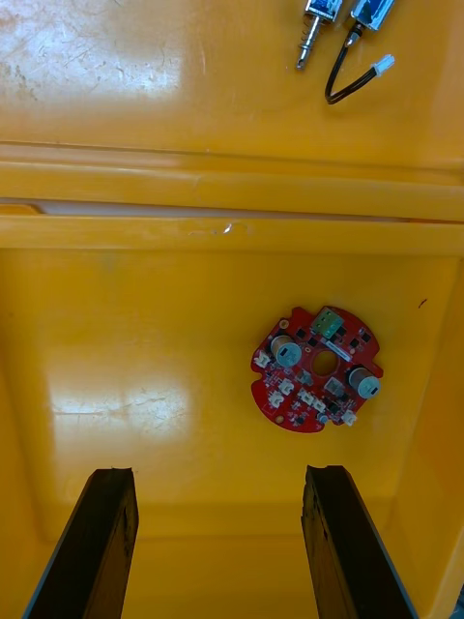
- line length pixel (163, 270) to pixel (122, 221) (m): 0.08
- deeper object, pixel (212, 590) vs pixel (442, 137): pixel (212, 590)
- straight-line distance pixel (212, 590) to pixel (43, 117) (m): 0.35
